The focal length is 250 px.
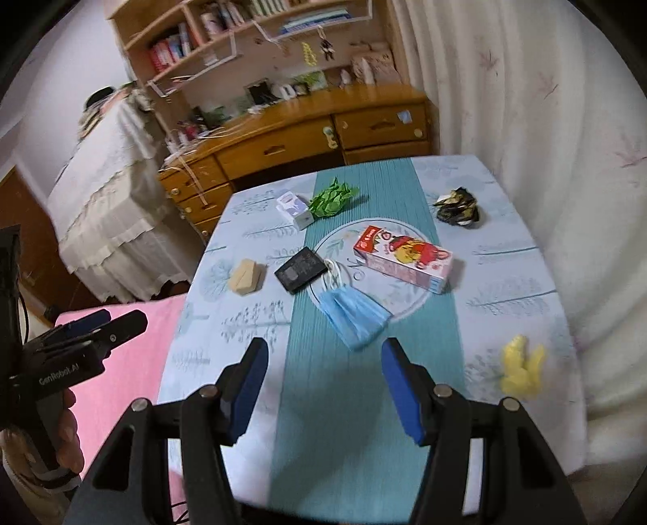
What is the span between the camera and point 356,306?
12.42 inches

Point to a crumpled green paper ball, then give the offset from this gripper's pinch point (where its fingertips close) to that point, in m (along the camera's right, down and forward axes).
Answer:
[331, 198], offset (0.012, -0.178, 0.301)

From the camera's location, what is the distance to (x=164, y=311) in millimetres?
608

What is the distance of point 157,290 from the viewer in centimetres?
140.9

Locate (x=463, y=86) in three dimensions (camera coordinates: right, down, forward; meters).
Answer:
(0.340, -0.467, 0.395)

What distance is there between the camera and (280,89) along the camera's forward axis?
958 mm

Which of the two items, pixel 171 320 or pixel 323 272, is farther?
pixel 171 320

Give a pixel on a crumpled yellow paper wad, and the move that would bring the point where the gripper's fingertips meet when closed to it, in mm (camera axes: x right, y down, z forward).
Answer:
[521,370], offset (202, 60, 50)

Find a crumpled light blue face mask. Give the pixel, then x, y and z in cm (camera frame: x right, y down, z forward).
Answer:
(354,317), at (3.7, 5.0, 30.2)

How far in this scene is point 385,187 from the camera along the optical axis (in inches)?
18.27

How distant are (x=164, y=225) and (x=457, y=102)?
1.335 meters

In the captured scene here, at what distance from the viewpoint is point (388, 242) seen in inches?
12.98

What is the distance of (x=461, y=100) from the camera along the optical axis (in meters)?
0.442

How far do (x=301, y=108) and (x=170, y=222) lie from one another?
0.856 metres

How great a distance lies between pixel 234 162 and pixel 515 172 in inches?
36.77

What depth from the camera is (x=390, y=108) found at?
0.675m

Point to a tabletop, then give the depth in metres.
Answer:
(505,259), 0.302 metres

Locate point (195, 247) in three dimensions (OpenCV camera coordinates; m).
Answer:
(-0.728, -0.164, 1.257)

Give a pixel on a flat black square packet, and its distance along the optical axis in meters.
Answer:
[301, 269], 0.380 meters

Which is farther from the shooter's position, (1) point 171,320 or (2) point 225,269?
(1) point 171,320

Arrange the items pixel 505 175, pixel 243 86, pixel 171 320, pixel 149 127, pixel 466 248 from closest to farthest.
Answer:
pixel 466 248 < pixel 505 175 < pixel 171 320 < pixel 149 127 < pixel 243 86

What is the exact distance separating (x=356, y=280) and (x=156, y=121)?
1310 millimetres
